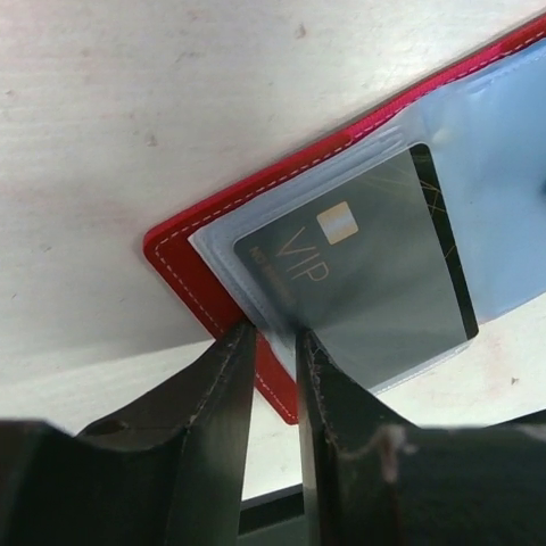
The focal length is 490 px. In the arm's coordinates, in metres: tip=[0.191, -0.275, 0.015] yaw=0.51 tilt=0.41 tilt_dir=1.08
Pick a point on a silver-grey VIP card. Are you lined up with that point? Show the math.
Silver-grey VIP card: pixel (350, 262)
Spot straight below the gripper: (270, 329)
Gap right in the picture ≈ 0.025 m
Gap up in the picture ≈ 0.020 m
Picture right, in the arm's axes = (cos(yaw), sin(yaw)) = (cos(0.51), sin(0.51)) = (0.873, 0.488)
Picture up, in the arm's axes = (-sin(yaw), cos(yaw)) = (-0.488, 0.873)
Move = gap right × picture right + gap up × picture up = 0.025 × (0.873, 0.488) + 0.020 × (-0.488, 0.873) = (0.012, 0.030) m
Target = tip + move = (0.191, -0.275) + (0.012, 0.030) = (0.203, -0.245) m
Distance to move = √(0.012² + 0.030²) = 0.032 m
Lined up (within 0.02 m)? 0.032 ≥ 0.02, so no
